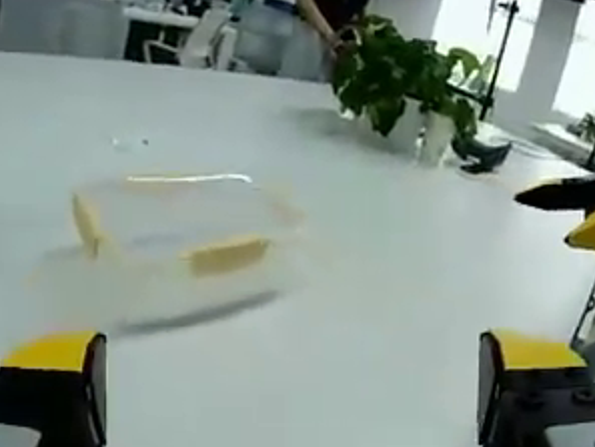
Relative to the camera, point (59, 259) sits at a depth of 32.3cm.
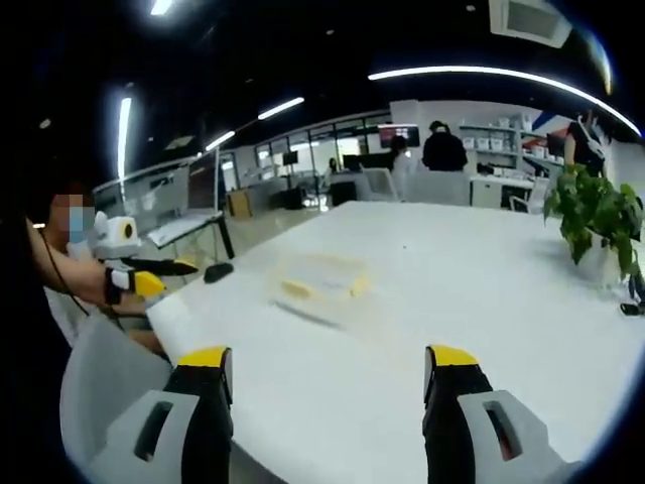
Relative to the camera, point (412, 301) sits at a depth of 36.7cm.
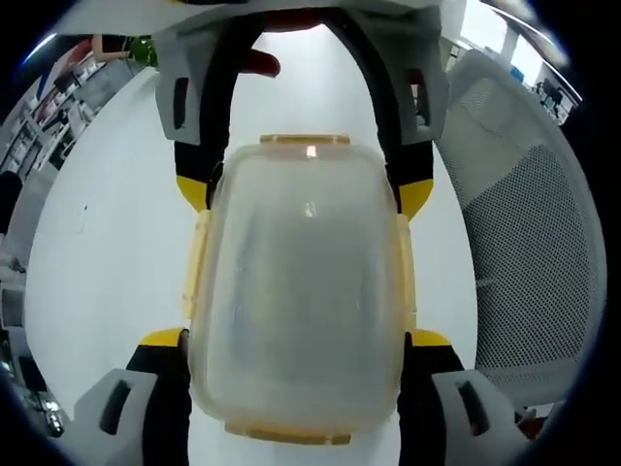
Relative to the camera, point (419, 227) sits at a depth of 17.9cm.
